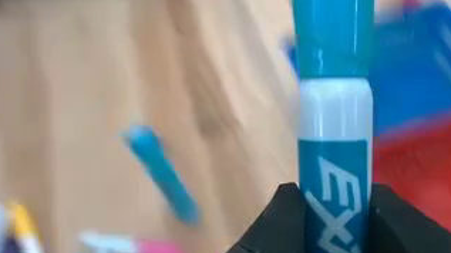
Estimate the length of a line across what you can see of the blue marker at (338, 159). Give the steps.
Physical size ≈ 1.5 cm
Endpoints: (299, 159), (370, 159)
Apparent size = 370 − 299 = 71 px
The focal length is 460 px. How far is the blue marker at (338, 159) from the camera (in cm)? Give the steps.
Distance = focal length × physical size ÷ apparent size = 460 × 1.5 ÷ 71 = 9.7 cm
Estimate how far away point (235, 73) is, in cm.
45.7
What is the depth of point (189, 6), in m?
0.52
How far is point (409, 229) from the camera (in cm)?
8.0
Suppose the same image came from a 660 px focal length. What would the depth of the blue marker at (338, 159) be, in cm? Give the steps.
Distance = focal length × physical size ÷ apparent size = 660 × 1.5 ÷ 71 = 13.9 cm
